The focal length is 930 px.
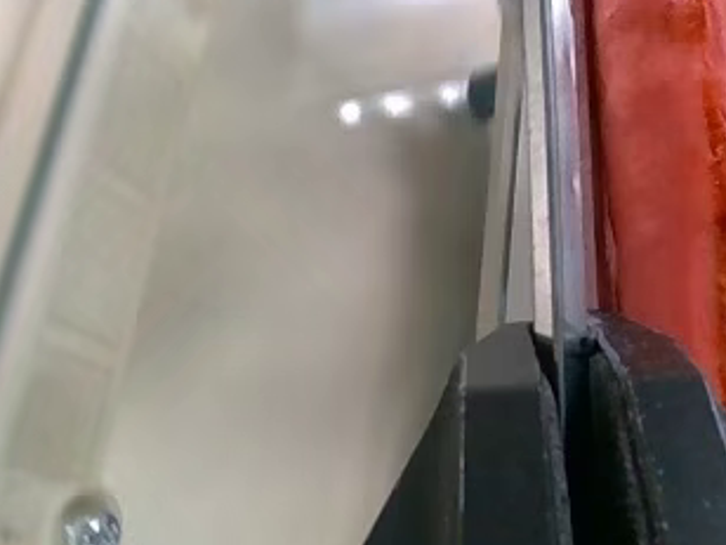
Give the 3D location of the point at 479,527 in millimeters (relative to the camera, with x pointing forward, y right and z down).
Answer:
(63, 8, 17)

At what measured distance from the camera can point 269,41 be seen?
211 millimetres

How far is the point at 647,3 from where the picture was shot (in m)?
0.107

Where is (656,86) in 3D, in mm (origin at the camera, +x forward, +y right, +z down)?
(105, 34, -22)

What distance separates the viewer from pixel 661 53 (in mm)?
105

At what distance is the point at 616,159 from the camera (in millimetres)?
106

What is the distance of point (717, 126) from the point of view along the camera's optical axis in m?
0.103

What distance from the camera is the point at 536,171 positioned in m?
0.099

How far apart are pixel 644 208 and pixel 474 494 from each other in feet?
0.166

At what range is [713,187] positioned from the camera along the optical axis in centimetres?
10.1

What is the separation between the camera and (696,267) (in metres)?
0.100

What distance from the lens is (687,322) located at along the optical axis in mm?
100

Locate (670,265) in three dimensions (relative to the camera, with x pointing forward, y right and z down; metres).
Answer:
(0.101, 0.034, -0.001)
